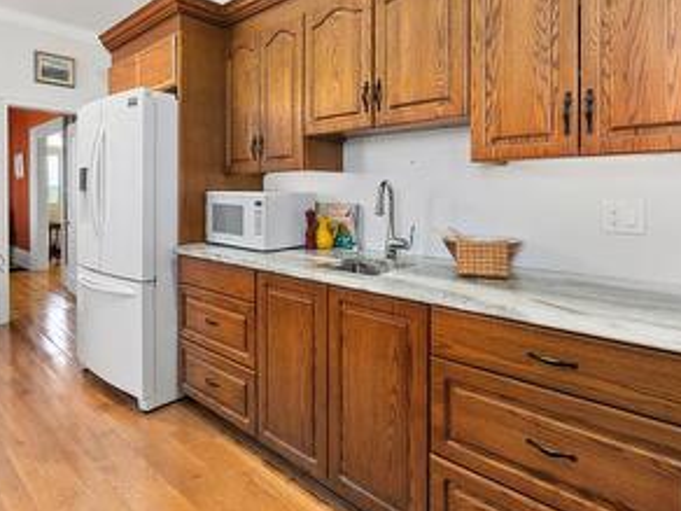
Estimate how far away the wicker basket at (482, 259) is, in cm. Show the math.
Edges: (443, 240), (521, 246)
Real size ~ 29.0 cm
Size in the image = sqrt((521 - 443)**2 + (246 - 240)**2) = 78 px
Focal length ~ 480 px
Distance from the camera = focal length * real size / size in the image = 480 * 29.0 / 78 = 178.5 cm
